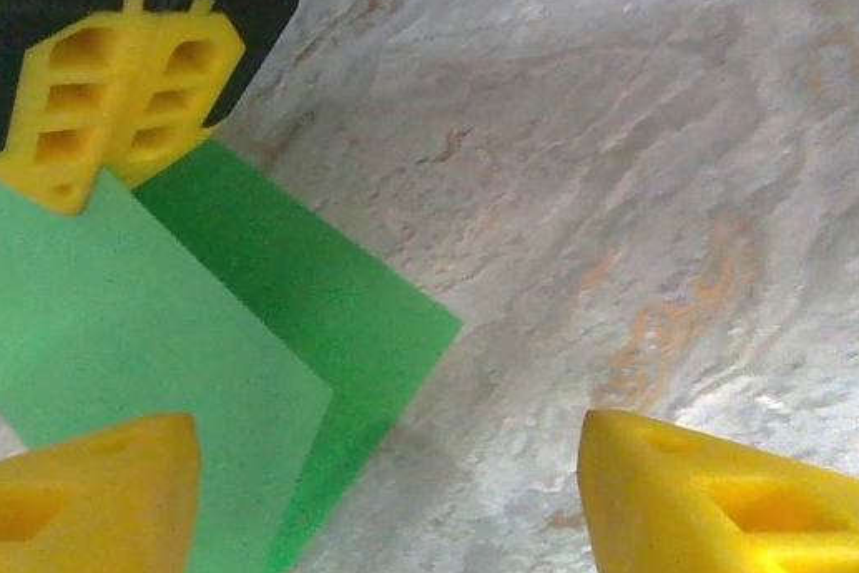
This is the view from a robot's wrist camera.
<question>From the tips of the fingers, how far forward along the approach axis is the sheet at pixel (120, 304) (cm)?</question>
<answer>Roughly 3.9 cm.</answer>
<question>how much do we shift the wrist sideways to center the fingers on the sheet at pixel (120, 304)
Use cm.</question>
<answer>Probably 5.3 cm left.</answer>
